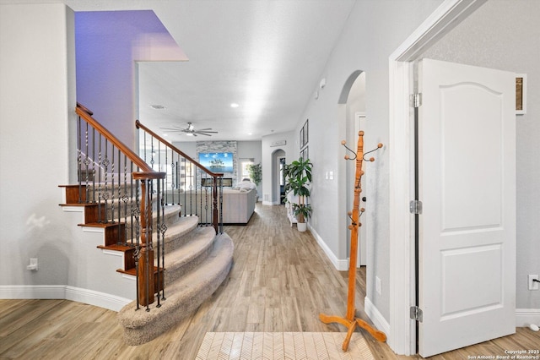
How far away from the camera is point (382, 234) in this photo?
5.94ft

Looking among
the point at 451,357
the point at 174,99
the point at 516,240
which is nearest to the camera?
the point at 451,357

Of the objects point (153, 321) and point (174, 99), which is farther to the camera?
point (174, 99)

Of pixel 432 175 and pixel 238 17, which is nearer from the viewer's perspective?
pixel 432 175

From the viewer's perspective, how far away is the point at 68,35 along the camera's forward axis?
2377 mm

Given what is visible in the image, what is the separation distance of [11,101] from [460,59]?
161 inches

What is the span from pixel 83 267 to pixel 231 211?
11.8 ft

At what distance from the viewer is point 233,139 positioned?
10.7 metres

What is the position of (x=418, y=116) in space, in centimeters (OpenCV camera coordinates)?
(100, -43, 155)

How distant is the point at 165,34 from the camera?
136 inches

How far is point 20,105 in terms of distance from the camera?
91.9 inches

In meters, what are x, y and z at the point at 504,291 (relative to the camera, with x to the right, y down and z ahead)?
(1.69, 0.81, 1.68)

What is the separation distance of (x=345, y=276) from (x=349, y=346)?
1.20 metres

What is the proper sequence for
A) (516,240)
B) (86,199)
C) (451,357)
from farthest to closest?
(86,199) → (516,240) → (451,357)

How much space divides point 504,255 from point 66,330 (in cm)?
341

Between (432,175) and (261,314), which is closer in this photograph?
(432,175)

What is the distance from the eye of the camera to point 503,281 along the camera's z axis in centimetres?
167

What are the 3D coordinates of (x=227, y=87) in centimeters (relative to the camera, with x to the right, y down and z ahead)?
(-83, -181, 453)

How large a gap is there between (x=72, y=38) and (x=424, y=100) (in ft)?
11.0

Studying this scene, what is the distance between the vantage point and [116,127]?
358cm

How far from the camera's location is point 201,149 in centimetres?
1110

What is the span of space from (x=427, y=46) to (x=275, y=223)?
5.08 meters

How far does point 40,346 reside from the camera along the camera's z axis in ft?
5.49
